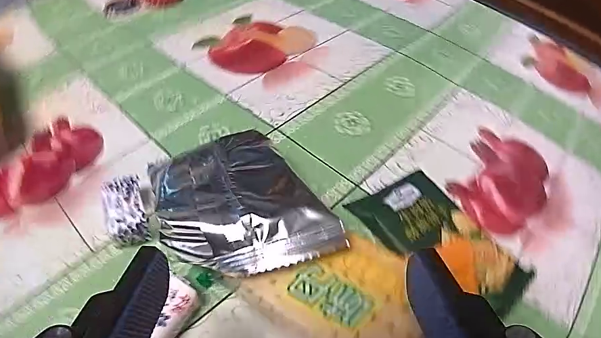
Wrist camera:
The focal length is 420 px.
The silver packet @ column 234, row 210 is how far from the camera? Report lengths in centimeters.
16.7 centimeters or so.

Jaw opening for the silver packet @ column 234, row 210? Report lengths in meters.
Looks like 0.067 meters.

